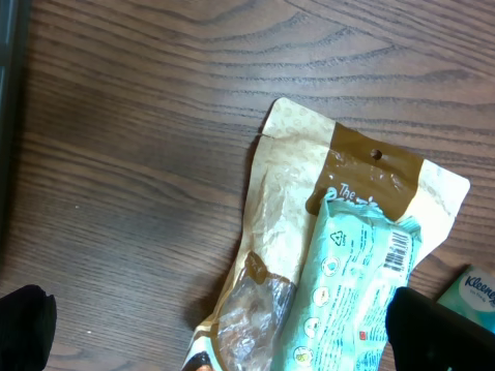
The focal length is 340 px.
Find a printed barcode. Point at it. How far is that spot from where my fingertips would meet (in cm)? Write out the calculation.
Where the fingertips would meet: pixel (206, 305), depth ~ 9.5 cm
Printed barcode: pixel (398, 249), depth ~ 21.4 cm
Ahead = object depth - fingertip depth = 21.4 - 9.5 = 11.9 cm
Right of the fingertips ~ 12.1 cm
Down from the fingertips ~ 0.7 cm
Total distance = sqrt(ahead**2 + right**2 + down**2) = sqrt(11.9**2 + 12.1**2 + 0.7**2) = 17.0 cm
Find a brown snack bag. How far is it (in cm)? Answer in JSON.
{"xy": [317, 159], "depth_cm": 21.4}
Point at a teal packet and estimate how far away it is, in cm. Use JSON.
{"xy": [364, 247], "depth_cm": 20.5}
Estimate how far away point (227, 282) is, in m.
0.239
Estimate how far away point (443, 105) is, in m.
0.224
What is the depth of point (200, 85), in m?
0.217
